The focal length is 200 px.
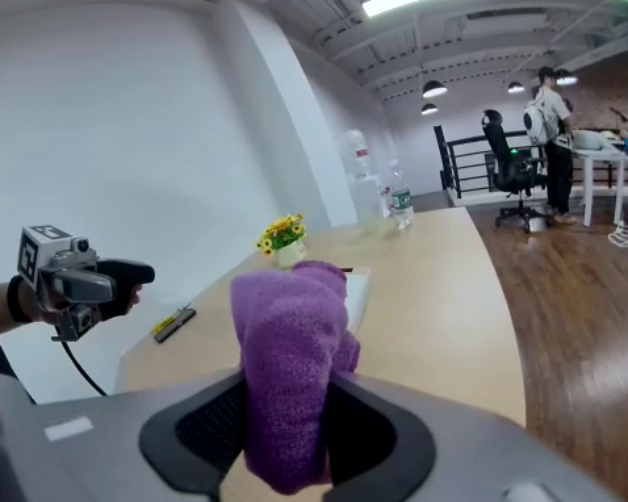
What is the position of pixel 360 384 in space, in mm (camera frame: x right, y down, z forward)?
(22, 59, 76)

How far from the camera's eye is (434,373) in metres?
0.207

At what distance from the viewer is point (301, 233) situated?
720 millimetres

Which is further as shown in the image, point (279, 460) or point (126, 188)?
point (126, 188)

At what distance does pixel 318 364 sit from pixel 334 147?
177.2 cm

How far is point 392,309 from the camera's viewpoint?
0.347m

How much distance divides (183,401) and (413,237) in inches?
25.92

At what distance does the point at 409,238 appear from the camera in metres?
0.597

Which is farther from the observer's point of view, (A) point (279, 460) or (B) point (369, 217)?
(B) point (369, 217)

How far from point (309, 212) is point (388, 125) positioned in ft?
17.739

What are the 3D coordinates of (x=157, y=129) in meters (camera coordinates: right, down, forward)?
(-0.730, -0.618, 0.722)

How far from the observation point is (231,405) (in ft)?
0.210

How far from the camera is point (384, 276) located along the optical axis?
0.456m

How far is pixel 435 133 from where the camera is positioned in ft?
10.668

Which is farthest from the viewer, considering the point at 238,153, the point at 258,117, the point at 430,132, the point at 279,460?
the point at 430,132

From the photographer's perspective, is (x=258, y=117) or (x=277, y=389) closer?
(x=277, y=389)

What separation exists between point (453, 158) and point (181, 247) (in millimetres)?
3522

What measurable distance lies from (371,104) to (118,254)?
19.803 feet

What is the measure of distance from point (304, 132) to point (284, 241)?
94.8 centimetres

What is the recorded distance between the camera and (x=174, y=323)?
573mm

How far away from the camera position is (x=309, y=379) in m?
0.075

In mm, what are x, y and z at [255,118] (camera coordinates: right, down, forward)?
(-393, -960, 1273)

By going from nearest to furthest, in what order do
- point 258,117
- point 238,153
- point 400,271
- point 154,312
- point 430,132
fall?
point 400,271 → point 154,312 → point 238,153 → point 258,117 → point 430,132
